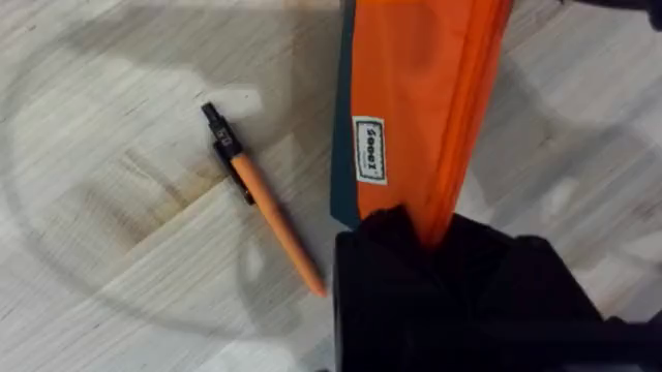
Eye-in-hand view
Figure out whether the bag at (419, 103) or the spot at (280, 212) is nearer the camera. Answer in JSON.
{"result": "bag at (419, 103)"}

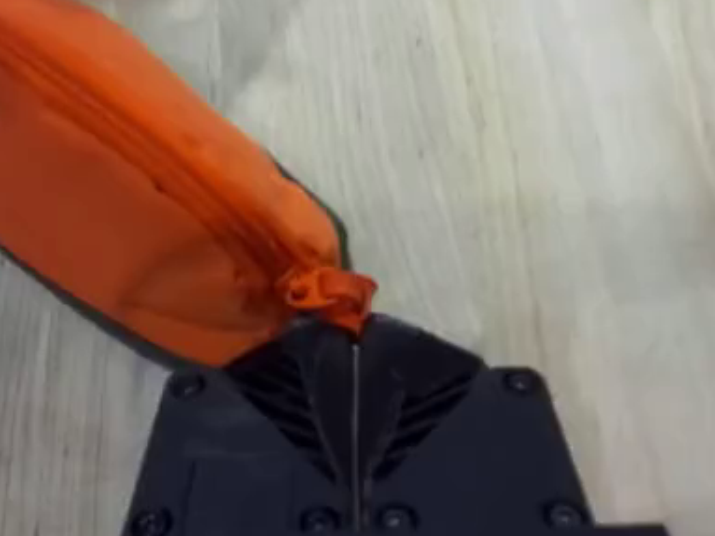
Figure out whether the bag at (64, 176) or the spot at (383, 281) is nearer the camera. Answer in JSON.
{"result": "bag at (64, 176)"}

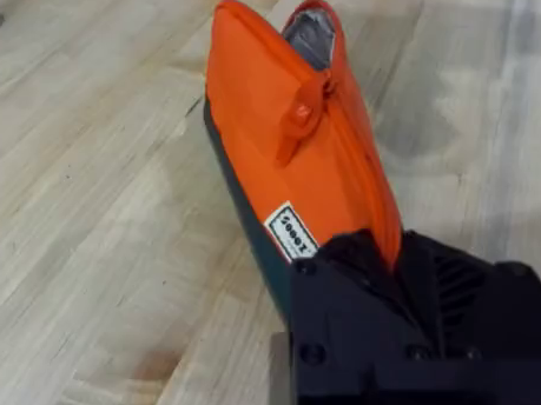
Figure out whether the small white label at (291, 233) or the spot at (215, 218) is nearer the camera. Answer in JSON.
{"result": "small white label at (291, 233)"}

